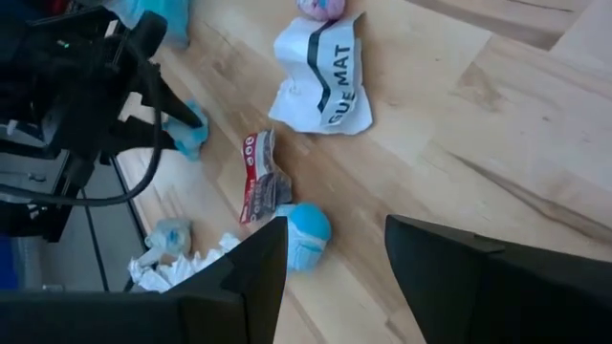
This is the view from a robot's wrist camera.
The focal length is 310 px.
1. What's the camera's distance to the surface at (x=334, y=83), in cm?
approx. 22.7 centimeters
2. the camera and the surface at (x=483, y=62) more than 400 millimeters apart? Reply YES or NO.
NO
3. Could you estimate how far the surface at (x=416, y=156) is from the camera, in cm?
approx. 19.6 centimeters
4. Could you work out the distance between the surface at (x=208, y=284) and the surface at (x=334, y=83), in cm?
approx. 19.1 centimeters
